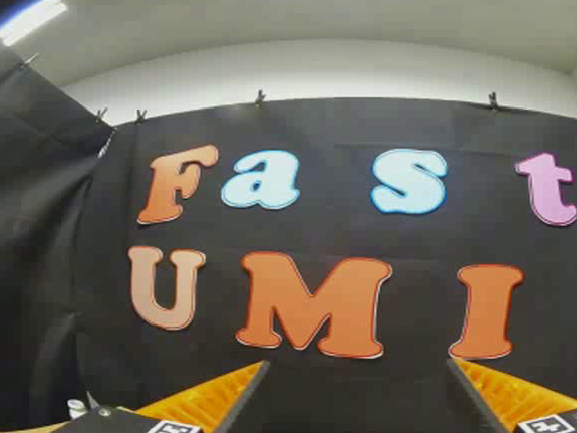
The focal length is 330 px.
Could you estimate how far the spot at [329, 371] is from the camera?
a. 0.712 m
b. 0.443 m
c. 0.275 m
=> a. 0.712 m
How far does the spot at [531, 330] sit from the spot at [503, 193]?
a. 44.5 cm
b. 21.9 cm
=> a. 44.5 cm
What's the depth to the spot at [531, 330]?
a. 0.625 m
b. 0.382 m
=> a. 0.625 m
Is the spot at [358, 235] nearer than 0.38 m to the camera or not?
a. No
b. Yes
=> a. No
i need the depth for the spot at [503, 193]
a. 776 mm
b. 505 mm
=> a. 776 mm
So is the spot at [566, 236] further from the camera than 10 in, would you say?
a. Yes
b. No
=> a. Yes
